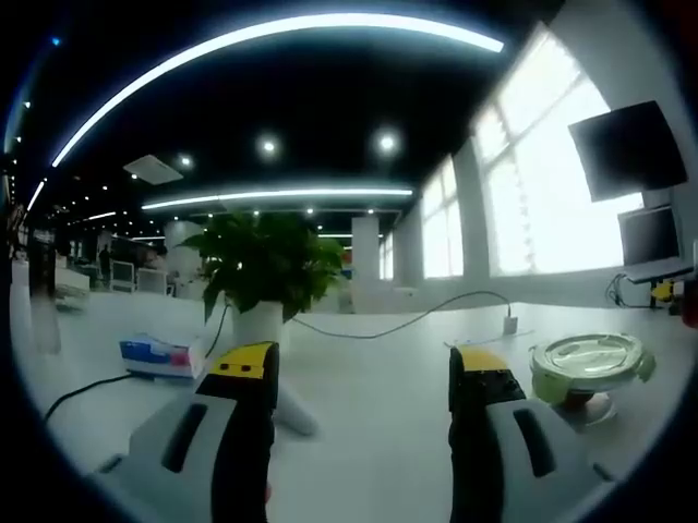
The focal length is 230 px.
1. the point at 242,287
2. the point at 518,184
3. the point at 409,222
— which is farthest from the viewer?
the point at 409,222

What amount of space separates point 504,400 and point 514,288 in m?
2.158

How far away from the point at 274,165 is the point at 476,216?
126.42 inches

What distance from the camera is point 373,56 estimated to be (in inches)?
68.68

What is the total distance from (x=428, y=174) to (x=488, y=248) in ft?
7.183

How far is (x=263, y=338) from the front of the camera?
0.423m

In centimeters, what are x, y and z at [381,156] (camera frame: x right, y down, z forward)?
(37.9, -152.9, 349.0)

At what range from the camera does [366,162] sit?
3.658 metres

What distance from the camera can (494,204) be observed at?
6.753 feet

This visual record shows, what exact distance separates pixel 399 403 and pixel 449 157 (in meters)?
3.591

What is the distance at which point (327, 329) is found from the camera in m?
0.771

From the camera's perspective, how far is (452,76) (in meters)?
1.889

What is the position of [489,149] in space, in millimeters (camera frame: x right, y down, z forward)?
(1458, -1124, 2076)

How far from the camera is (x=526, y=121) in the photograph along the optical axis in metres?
1.390

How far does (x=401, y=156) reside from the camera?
3.447 metres

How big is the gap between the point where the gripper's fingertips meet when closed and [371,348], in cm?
46.3

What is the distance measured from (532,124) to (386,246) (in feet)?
15.116

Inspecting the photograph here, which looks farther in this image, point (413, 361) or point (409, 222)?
point (409, 222)

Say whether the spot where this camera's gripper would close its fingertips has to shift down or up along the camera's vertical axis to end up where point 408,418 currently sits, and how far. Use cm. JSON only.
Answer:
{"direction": "down", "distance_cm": 15.0}

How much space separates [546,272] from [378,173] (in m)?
3.226

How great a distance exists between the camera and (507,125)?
5.490 feet

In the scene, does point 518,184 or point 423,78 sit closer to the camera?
point 518,184

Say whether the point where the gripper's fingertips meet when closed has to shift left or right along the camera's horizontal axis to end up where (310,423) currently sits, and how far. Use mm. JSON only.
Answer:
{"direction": "left", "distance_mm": 45}

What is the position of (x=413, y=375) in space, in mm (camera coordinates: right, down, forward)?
(100, 220, 357)

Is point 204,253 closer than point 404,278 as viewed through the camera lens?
Yes

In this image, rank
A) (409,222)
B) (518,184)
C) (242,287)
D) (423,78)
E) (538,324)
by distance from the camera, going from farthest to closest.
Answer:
(409,222) > (423,78) > (518,184) > (538,324) > (242,287)

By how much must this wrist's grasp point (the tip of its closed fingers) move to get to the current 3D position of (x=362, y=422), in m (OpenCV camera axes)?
(0.008, 0.149, 0.091)
